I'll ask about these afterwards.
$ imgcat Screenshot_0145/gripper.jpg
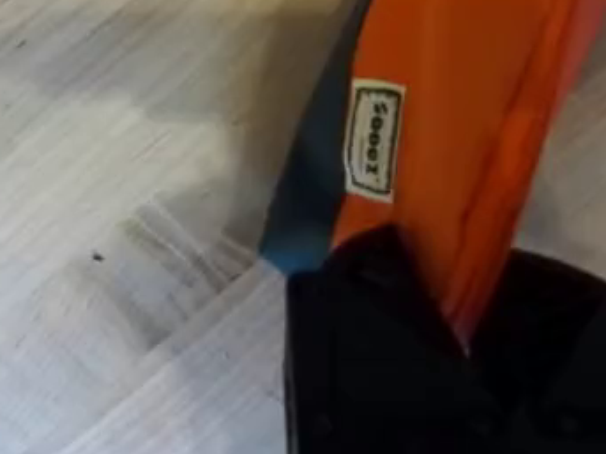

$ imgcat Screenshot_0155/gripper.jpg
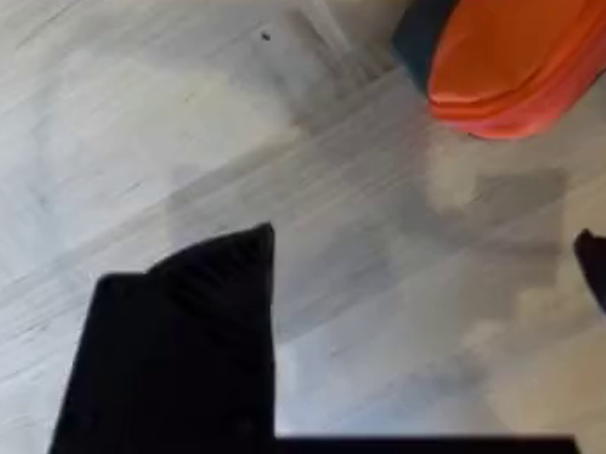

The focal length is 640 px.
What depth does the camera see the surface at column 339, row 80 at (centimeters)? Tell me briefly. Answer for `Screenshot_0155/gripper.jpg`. The camera is 30.4 cm from the surface at column 339, row 80.
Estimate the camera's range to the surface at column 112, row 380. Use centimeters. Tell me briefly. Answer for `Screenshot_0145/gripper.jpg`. Close to 25.8 cm.
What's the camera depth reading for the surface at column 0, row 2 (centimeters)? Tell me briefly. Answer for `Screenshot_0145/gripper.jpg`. About 23.6 cm from the camera.
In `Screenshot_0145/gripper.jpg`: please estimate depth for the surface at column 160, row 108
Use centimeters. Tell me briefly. That's 24.9 cm.
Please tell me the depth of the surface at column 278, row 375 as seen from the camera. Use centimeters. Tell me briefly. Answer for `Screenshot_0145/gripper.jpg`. The camera is 27.0 cm from the surface at column 278, row 375.
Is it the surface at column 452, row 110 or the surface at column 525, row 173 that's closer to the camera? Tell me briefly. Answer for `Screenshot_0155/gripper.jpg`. The surface at column 452, row 110 is closer.
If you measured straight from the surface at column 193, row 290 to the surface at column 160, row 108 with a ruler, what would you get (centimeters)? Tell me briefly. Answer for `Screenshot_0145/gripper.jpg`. ~7.4 cm
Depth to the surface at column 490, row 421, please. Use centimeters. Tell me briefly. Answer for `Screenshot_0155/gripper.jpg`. Estimated at 34.0 cm.
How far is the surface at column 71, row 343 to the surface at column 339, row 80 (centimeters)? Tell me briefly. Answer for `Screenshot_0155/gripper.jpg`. Around 18.7 cm, point to point.
